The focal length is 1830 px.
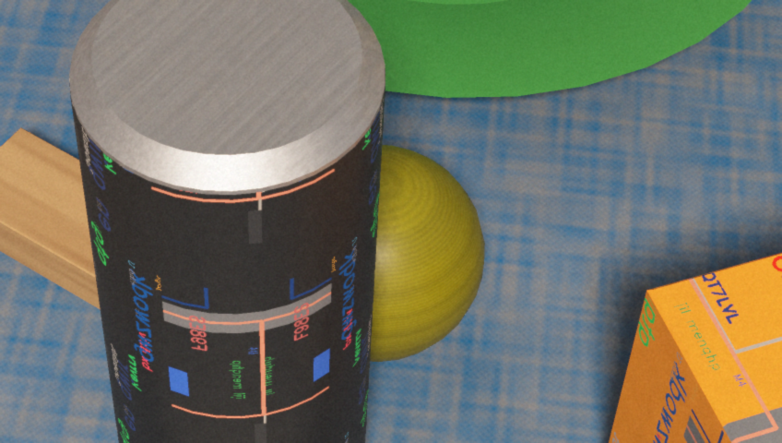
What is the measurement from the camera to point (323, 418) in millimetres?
355

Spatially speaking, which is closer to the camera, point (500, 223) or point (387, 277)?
point (387, 277)

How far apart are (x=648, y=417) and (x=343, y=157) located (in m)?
0.108

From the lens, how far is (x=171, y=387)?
0.339m

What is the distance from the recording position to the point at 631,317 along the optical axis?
17.35 inches

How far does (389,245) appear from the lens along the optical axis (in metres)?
0.394

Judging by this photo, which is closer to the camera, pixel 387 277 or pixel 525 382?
pixel 387 277

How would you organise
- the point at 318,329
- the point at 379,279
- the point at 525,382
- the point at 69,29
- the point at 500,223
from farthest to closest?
the point at 69,29 > the point at 500,223 > the point at 525,382 > the point at 379,279 > the point at 318,329

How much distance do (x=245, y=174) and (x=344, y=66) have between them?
2.7 centimetres

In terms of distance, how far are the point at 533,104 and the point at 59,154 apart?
0.125 metres

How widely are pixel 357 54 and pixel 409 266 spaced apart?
0.318 ft

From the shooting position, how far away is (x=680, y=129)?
48.0cm

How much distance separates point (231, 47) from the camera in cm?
30.6

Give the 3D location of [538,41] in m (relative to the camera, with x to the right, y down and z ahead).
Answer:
(0.039, -0.047, 0.482)

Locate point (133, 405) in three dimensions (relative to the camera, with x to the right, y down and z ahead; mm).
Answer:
(-50, 36, 355)

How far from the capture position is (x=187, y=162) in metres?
0.291

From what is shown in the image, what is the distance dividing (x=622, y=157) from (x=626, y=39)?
0.033 m

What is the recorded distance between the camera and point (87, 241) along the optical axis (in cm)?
43.2

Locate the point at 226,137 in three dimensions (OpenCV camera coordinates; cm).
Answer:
(-2.6, -1.4, 29.3)

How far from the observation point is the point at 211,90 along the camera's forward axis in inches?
11.79

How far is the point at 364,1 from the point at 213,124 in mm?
206

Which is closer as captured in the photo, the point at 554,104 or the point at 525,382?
the point at 525,382

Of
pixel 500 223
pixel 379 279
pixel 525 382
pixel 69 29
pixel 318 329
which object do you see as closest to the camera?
pixel 318 329
